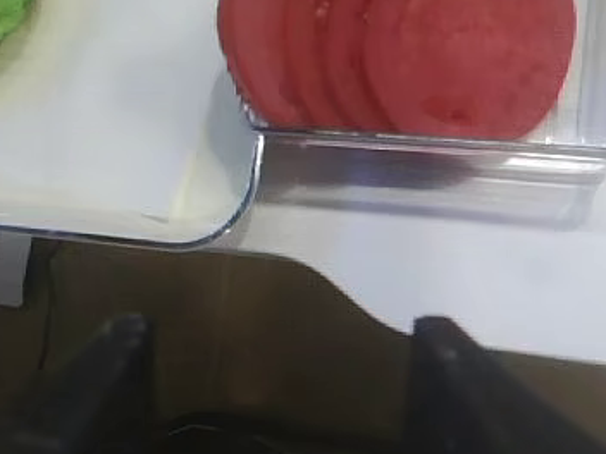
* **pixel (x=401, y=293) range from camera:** 31.5 centimetres
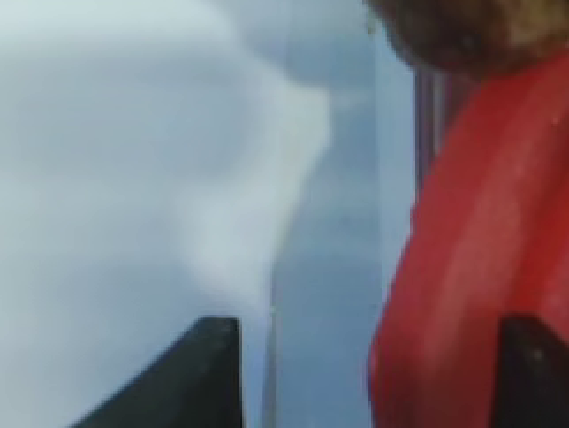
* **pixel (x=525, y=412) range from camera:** 10.0 centimetres
